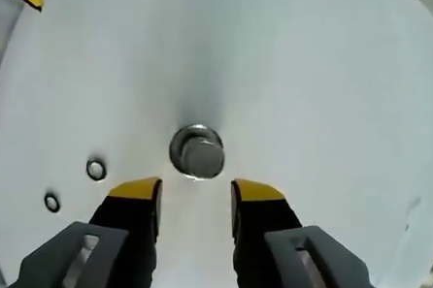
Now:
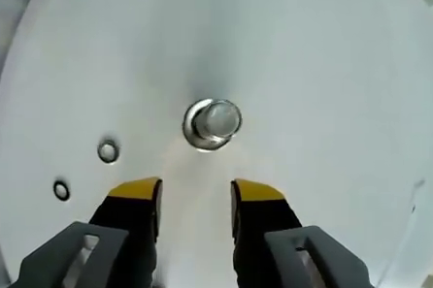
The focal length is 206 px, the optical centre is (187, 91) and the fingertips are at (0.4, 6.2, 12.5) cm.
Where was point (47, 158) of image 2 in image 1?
[38, 170]
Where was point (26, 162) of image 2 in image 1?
[19, 172]
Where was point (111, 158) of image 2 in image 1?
[100, 175]
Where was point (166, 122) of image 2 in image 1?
[155, 141]
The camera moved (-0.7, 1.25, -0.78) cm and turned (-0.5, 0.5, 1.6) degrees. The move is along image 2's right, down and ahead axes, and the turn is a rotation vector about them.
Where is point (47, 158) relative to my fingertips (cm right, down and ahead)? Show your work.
In image 1: (38, 170)
Lens distortion: too large to triangulate
Depth ~ 14.5 cm
Right of the camera ~ -12.5 cm
Down from the camera ~ 6.0 cm
From the fingertips = (right, down, depth) - fingertips = (-12.5, 6.0, 14.5) - (0.4, 6.2, 12.5) = (-12.9, -0.2, 2.0) cm
Is that point where the fingertips would close? no
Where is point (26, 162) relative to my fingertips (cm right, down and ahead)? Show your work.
In image 1: (19, 172)
Lens distortion: too large to triangulate
Depth ~ 14.3 cm
Right of the camera ~ -15.3 cm
Down from the camera ~ 6.7 cm
From the fingertips = (right, down, depth) - fingertips = (-15.3, 6.7, 14.3) - (0.4, 6.2, 12.5) = (-15.7, 0.5, 1.8) cm
Is that point where the fingertips would close? no
